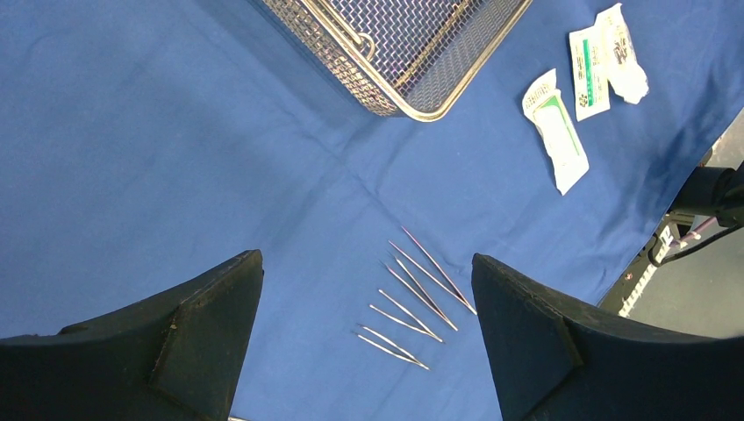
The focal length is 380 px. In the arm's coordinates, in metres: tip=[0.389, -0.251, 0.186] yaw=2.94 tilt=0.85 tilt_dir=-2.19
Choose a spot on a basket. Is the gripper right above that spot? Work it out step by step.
Basket: at (404, 48)
Going straight down, the gripper lands at: (281, 214)
Offset right in the image ~ 0.105 m
Offset up in the image ~ 0.136 m
Image right, in the arm's axes = (cos(yaw), sin(yaw)) = (cos(2.94), sin(2.94)) = (-0.980, 0.200)
Image up, in the arm's axes = (-sin(yaw), cos(yaw)) = (-0.200, -0.980)
Move = offset right * image right + offset up * image up = 0.105 * (-0.980, 0.200) + 0.136 * (-0.200, -0.980) = (-0.130, -0.112) m
Target = tip + move = (0.389, -0.251) + (-0.130, -0.112) = (0.259, -0.363) m
Distance to move = sqrt((-0.130)**2 + (-0.112)**2) = 0.172 m
Lined up (within 0.02 m)? 0.172 >= 0.02, so no
